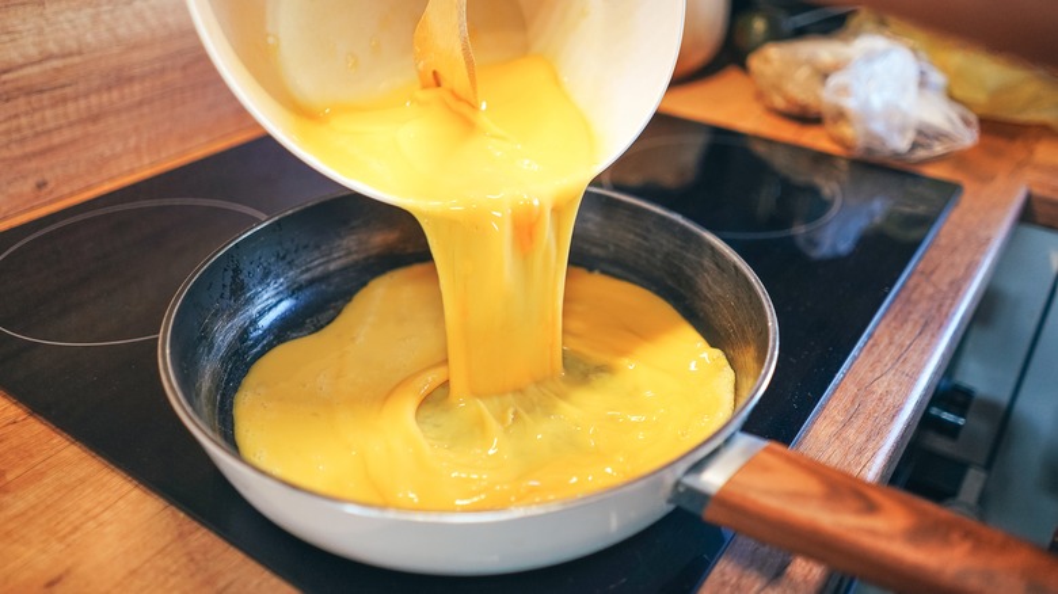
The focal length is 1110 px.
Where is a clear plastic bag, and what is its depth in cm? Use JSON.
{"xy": [864, 94], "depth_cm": 81.4}
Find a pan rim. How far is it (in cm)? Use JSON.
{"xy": [467, 517], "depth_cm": 42.0}
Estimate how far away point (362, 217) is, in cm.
68.0
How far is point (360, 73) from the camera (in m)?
0.587
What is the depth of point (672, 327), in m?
0.638
